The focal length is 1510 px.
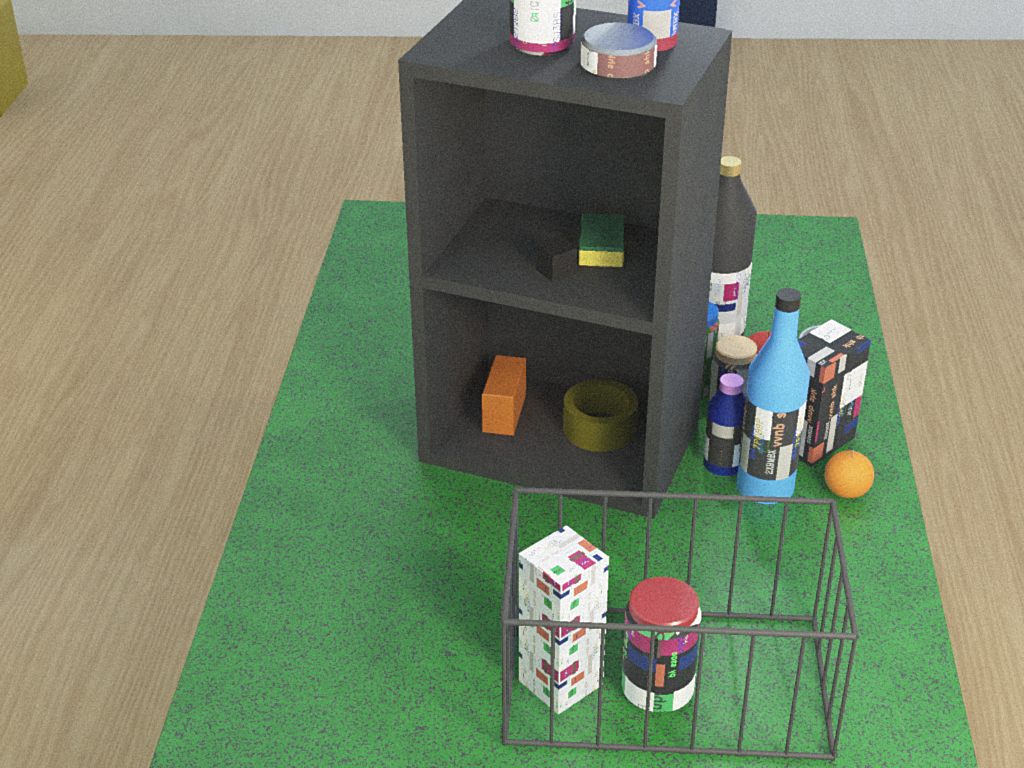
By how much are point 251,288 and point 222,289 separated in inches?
2.68

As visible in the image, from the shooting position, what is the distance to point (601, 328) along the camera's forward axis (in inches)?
82.03

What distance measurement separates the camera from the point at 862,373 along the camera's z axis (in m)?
2.018

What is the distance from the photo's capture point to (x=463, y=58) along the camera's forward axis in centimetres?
171.3

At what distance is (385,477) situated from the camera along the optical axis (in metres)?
2.023

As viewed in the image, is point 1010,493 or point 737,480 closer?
point 737,480

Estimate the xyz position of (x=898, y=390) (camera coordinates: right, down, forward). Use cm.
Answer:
(82.7, 1.4, 322.7)

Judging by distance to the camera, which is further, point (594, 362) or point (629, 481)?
point (594, 362)

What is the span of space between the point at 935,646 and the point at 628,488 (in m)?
0.437

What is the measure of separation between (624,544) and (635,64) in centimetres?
61.2

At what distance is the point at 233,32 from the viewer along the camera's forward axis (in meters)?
4.783

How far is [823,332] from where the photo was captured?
6.580 feet

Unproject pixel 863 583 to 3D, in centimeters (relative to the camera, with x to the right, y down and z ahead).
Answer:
(43.2, 24.5, 185.4)

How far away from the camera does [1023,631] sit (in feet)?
8.678

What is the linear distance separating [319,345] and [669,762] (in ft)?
3.028

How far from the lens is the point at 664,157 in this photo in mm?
1654

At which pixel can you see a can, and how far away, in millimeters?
[618,51], 1644 millimeters

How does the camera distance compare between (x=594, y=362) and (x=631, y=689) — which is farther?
(x=594, y=362)
